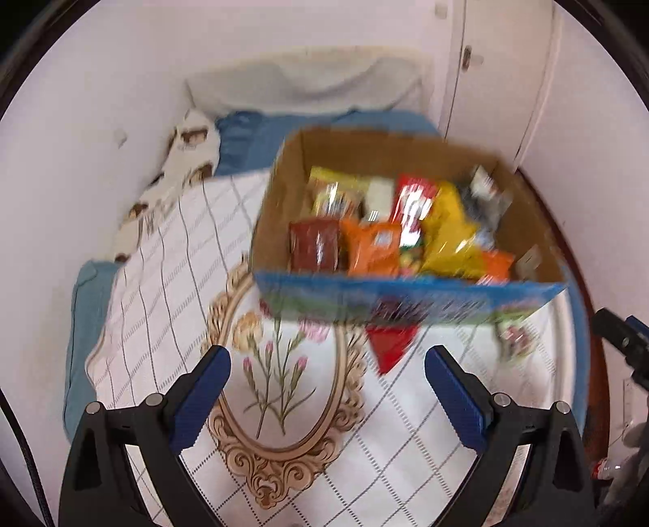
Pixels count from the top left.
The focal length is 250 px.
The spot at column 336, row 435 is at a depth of 237 mm.
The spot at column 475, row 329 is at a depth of 267 mm.
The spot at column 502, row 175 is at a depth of 302 mm.
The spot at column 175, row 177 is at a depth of 977 mm.
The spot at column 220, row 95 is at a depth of 1172 mm.
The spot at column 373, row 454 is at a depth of 222 mm.
